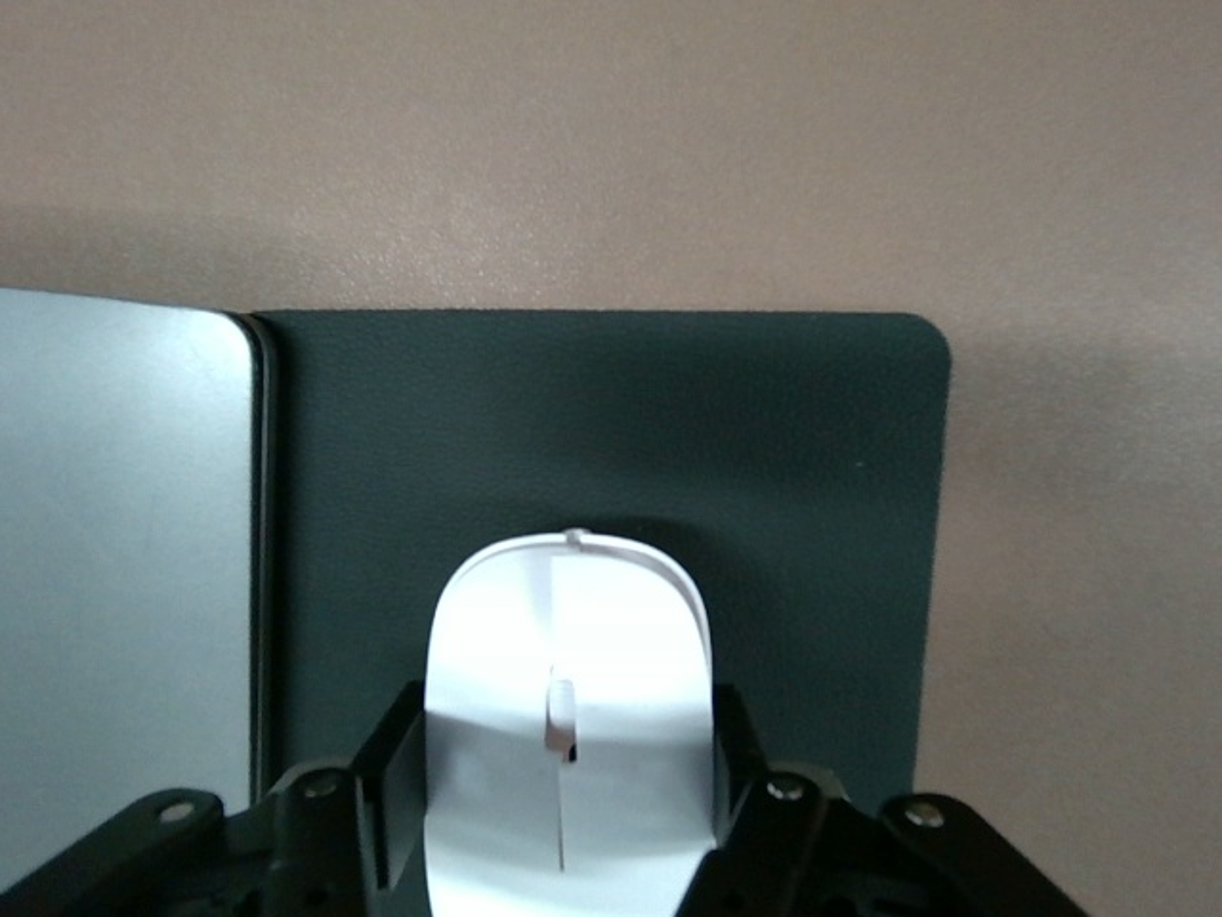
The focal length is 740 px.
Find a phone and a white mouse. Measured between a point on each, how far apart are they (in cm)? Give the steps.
Phone: at (134, 405), depth ~ 16.3 cm
White mouse: at (569, 658), depth ~ 13.1 cm
Difference across the image ~ 10.9 cm
Depth difference = 16.3 - 13.1 = 3.2 cm
Total distance = sqrt(difference across the image**2 + depth difference**2) = sqrt(10.9**2 + 3.2**2) = 11.4 cm
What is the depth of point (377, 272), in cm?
16.6
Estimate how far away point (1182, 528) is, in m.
0.16
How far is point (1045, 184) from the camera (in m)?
0.15
